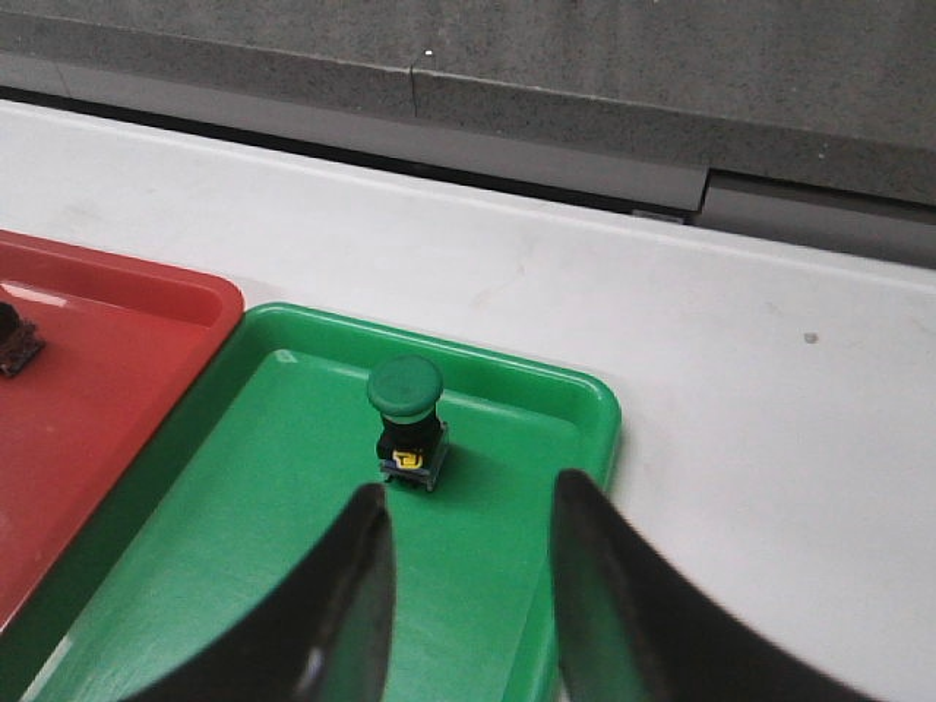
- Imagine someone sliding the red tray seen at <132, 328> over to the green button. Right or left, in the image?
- right
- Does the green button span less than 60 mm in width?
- yes
